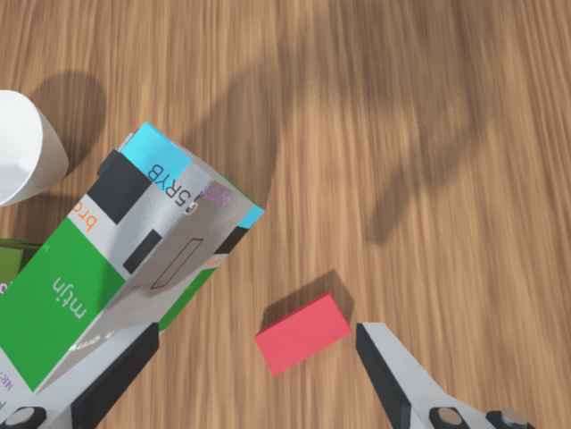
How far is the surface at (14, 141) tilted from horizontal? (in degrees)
53 degrees
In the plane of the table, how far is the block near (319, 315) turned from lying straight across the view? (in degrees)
30 degrees
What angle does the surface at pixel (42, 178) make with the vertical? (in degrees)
30 degrees
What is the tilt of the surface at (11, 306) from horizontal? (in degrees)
0 degrees
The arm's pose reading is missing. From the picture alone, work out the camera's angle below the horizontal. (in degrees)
78 degrees
